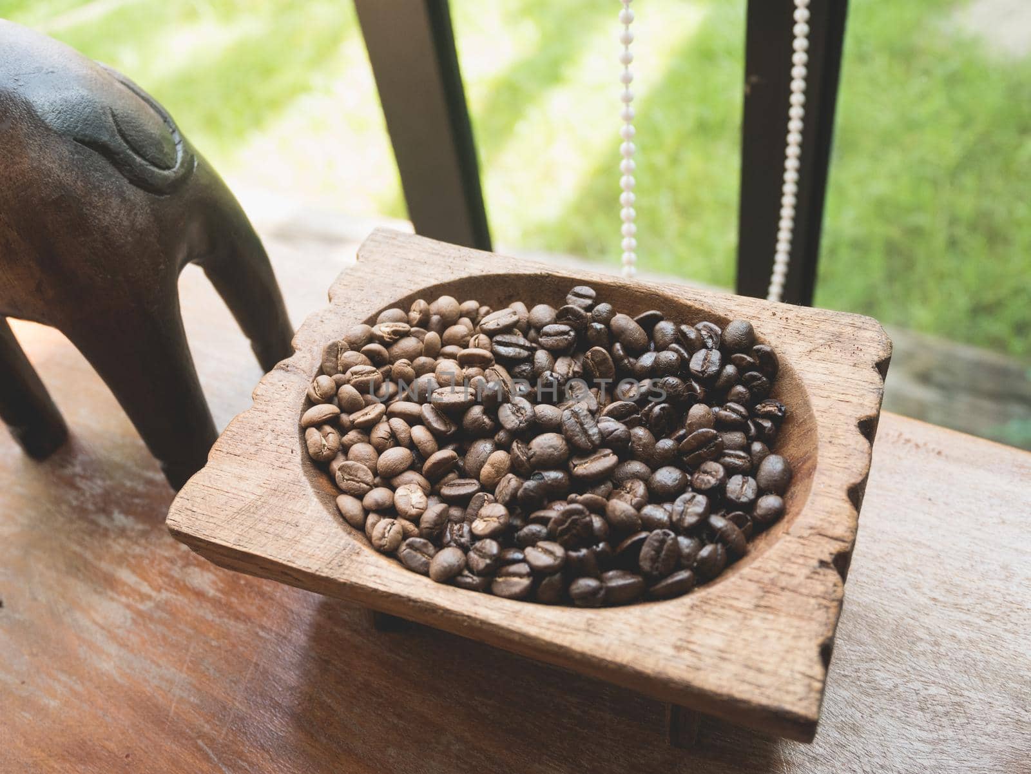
Input: Along the viewing direction, how far away is the pile of coffee beans? Use mm.
Output: 328
Input: Whats the length of the pile of coffee beans
Use mm.
Output: 133
